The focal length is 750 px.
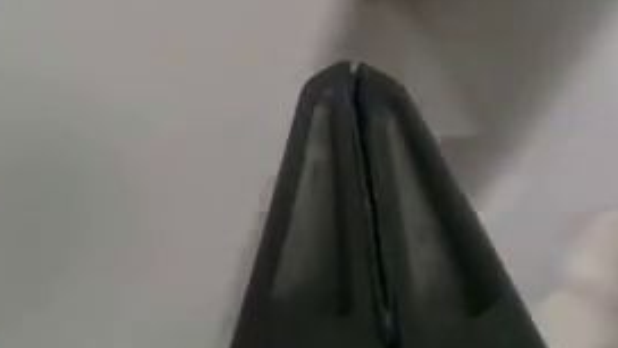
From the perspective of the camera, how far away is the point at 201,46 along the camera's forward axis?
40.0 cm

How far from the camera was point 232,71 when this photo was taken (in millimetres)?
425

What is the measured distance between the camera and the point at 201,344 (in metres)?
0.632

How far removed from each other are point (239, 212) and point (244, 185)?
0.028 meters

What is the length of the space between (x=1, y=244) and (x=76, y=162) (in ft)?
0.241

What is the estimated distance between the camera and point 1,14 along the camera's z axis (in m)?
0.335

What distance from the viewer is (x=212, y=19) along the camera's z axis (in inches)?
15.36

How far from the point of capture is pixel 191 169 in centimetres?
46.9

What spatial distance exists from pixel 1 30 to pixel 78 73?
0.154 ft

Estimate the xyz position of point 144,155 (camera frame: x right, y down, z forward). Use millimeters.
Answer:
(-98, -11, 440)

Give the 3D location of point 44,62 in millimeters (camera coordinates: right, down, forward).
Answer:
(-131, -55, 363)

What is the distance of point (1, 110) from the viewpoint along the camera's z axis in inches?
14.67

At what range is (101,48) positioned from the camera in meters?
0.372

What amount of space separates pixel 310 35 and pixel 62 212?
0.595 ft

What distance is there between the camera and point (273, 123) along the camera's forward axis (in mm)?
471

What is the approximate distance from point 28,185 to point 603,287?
0.313 meters

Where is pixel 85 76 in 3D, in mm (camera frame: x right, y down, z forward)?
(-116, -51, 380)
